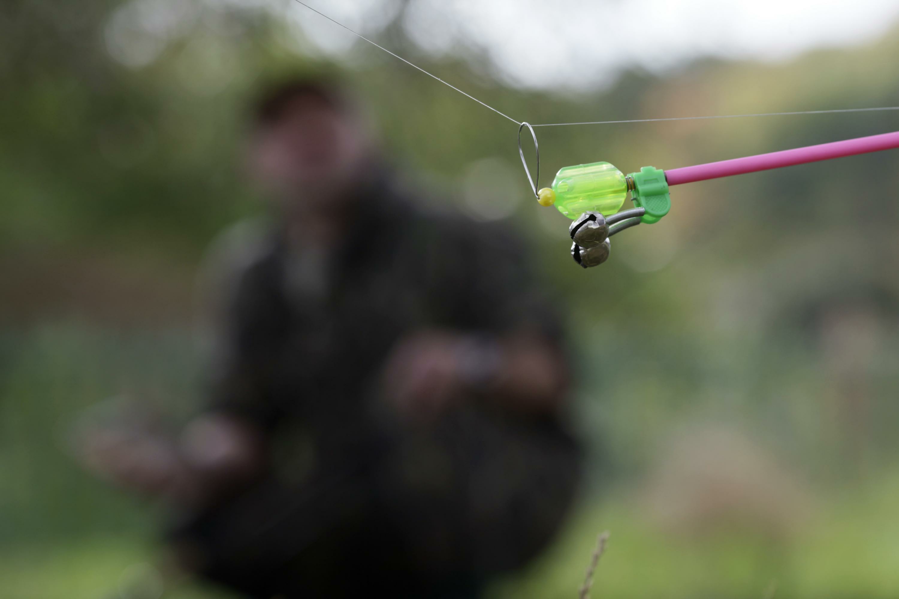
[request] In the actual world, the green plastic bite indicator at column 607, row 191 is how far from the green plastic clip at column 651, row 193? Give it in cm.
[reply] 1.5 cm
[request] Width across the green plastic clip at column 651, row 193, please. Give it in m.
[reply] 0.012 m
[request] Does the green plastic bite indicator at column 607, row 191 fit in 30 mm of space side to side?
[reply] Yes
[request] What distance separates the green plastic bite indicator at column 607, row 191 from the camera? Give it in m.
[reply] 0.312 m
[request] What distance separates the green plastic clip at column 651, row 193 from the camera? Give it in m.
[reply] 0.307 m
